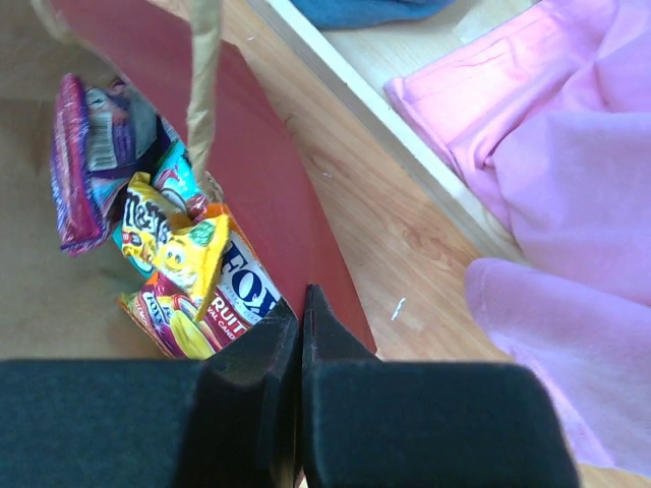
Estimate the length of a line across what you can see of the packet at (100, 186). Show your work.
True span ≈ 11.4 cm
Opposite edges: (95, 246), (110, 86)
Span in the image = sqrt((110 - 95)^2 + (246 - 86)^2) = 161 px
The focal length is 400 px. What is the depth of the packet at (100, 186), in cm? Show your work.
Distance from the camera = focal length * true span / span in the image = 400 * 11.4 / 161 = 28.3 cm
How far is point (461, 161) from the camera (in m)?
0.375
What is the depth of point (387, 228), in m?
0.411
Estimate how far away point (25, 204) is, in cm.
30.5
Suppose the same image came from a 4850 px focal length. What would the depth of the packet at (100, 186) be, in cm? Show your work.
Distance from the camera = focal length * true span / span in the image = 4850 * 11.4 / 161 = 343.4 cm
